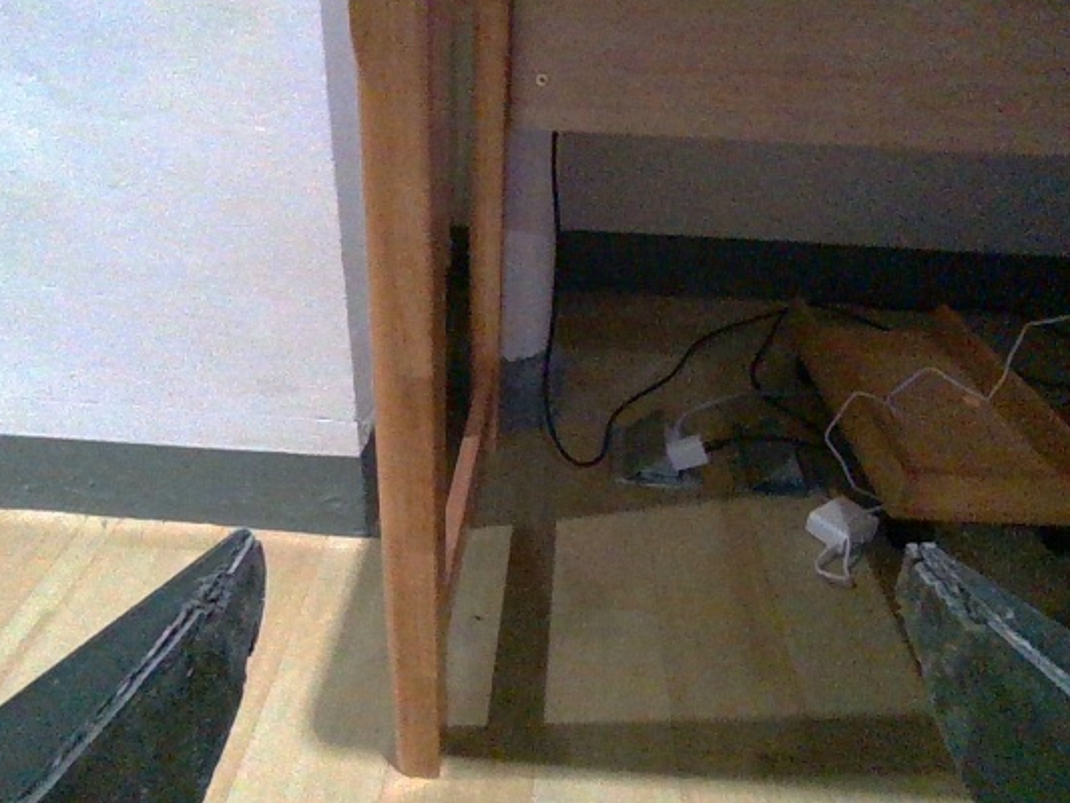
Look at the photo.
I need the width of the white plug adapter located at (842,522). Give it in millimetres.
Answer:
67
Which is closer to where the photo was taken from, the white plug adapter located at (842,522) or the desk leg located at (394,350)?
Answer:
desk leg
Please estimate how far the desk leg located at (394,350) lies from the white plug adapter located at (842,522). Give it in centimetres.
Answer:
68.2
